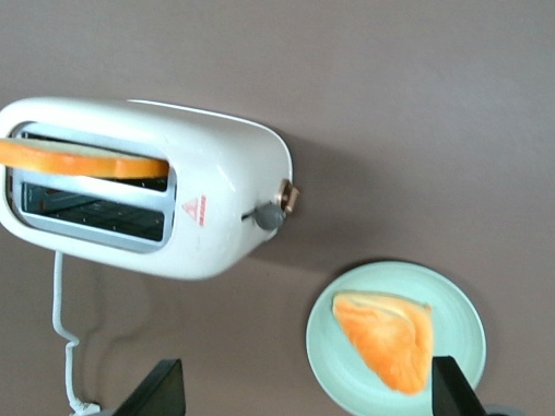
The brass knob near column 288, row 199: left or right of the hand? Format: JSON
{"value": "left"}
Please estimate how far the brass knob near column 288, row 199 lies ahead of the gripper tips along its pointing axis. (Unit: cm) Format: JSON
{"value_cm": 28.8}
